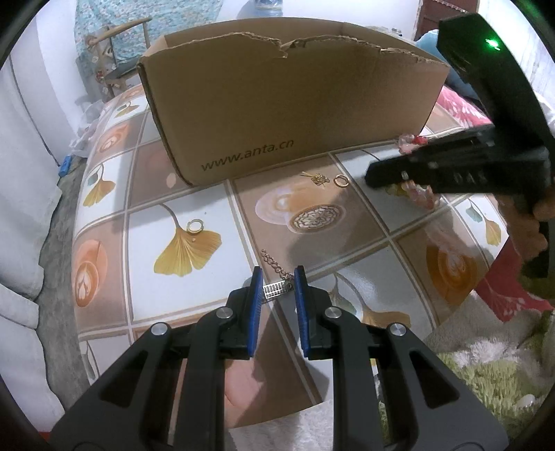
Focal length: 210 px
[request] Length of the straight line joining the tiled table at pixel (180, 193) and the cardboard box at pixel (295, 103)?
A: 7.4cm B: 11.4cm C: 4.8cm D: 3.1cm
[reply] B
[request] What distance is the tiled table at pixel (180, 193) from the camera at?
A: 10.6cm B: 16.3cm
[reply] B
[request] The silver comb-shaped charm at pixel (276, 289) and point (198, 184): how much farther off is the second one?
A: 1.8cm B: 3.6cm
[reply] B
